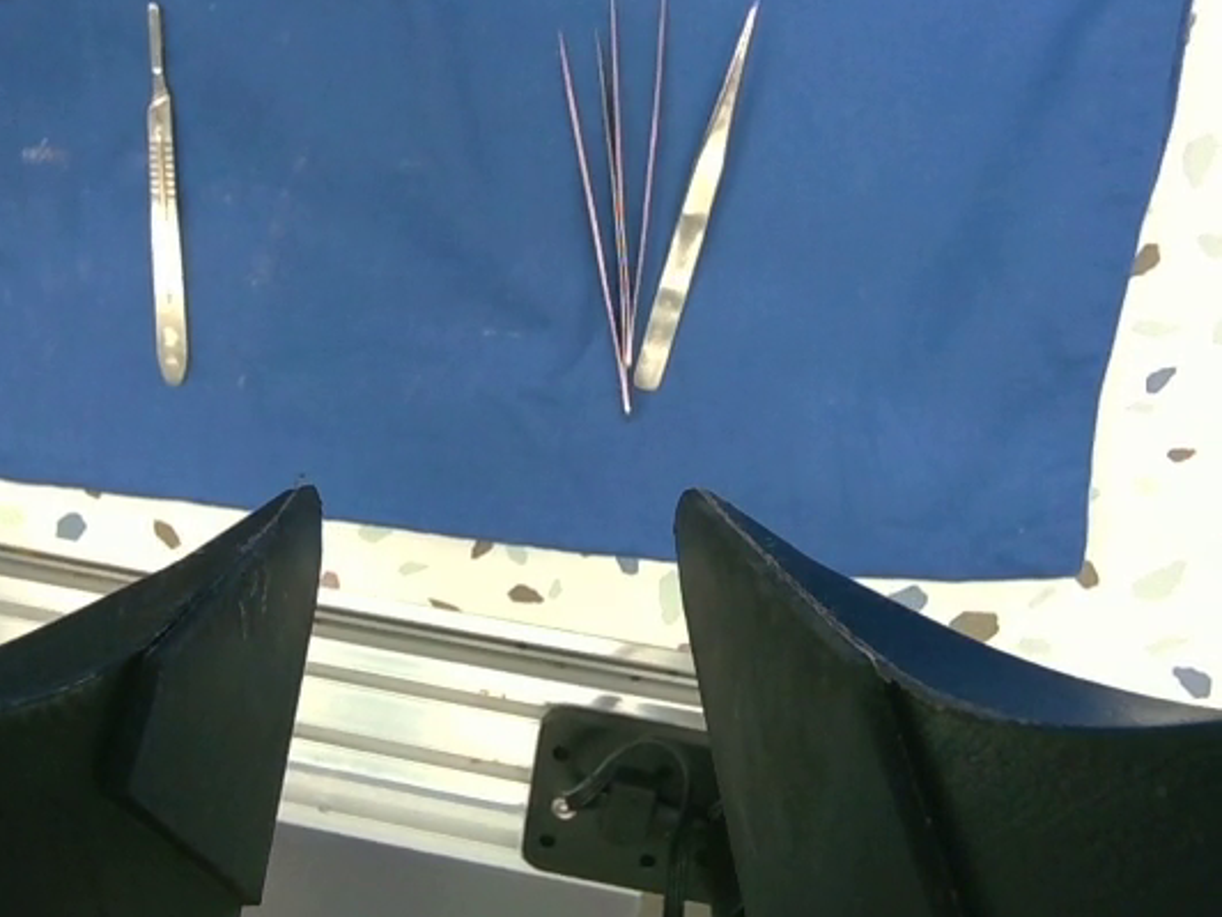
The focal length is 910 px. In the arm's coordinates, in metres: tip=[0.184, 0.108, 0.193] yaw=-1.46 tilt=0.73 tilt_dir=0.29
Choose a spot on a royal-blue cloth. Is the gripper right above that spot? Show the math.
Royal-blue cloth: pixel (892, 345)
Going straight down, the gripper lands at: (579, 368)
Error right in the picture ≈ 0.107 m
Error up in the picture ≈ 0.010 m
Picture right, in the arm's axes = (cos(yaw), sin(yaw)) = (cos(-1.46), sin(-1.46)) = (0.111, -0.994)
Picture up, in the arm's axes = (-sin(yaw), cos(yaw)) = (0.994, 0.111)
Move = error right × picture right + error up × picture up = 0.107 × (0.111, -0.994) + 0.010 × (0.994, 0.111) = (0.022, -0.105) m
Goal = tip + move = (0.184, 0.108) + (0.022, -0.105) = (0.206, 0.003) m
Distance to move = √(0.022² + (-0.105)²) = 0.107 m
Lined up (within 0.02 m)? 0.107 ≥ 0.02, so no
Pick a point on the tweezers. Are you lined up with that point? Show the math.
Tweezers: pixel (704, 185)
Going straight down, the gripper lands at: (579, 368)
Error right in the picture ≈ 0.041 m
Error up in the picture ≈ 0.064 m
Picture right, in the arm's axes = (cos(yaw), sin(yaw)) = (cos(-1.46), sin(-1.46)) = (0.111, -0.994)
Picture up, in the arm's axes = (-sin(yaw), cos(yaw)) = (0.994, 0.111)
Move = error right × picture right + error up × picture up = 0.041 × (0.111, -0.994) + 0.064 × (0.994, 0.111) = (0.068, -0.034) m
Goal = tip + move = (0.184, 0.108) + (0.068, -0.034) = (0.252, 0.074) m
Distance to move = √(0.068² + (-0.034)²) = 0.076 m
Lined up (within 0.02 m)? 0.076 ≥ 0.02, so no
